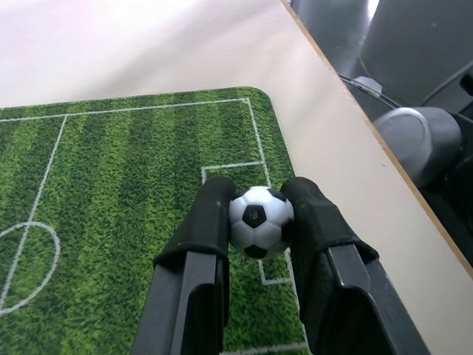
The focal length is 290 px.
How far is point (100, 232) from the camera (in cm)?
12.5
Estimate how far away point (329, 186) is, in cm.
13.4
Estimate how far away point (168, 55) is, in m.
0.218
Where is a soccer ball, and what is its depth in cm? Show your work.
Position in the image: (260, 212)
Edge pixels: (261, 186), (261, 258)
Size in pixels = 258 − 186 = 72 px
Physical size ≈ 2.1 cm
Distance from the camera = focal length × physical size ÷ size in pixels = 290 × 2.1 ÷ 72 = 8.5 cm
